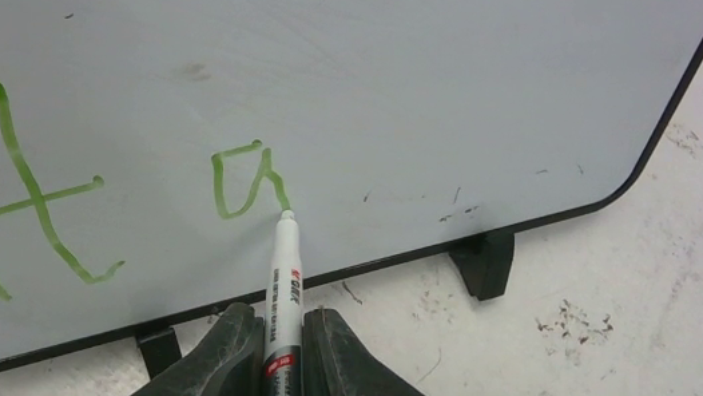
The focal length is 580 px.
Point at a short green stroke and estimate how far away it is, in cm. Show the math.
Pixel: (263, 173)
Edge pixels: (214, 189), (275, 173)
Span in the image = sqrt((275 - 214)^2 + (189 - 173)^2) = 63 px
Actual span ≈ 2.0 cm
Distance from the camera = focal length * actual span / span in the image = 580 * 2.0 / 63 = 18.4 cm
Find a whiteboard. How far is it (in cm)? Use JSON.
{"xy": [51, 101], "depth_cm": 14.1}
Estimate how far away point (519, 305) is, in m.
0.26
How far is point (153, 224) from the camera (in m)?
0.18
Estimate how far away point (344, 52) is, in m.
0.16
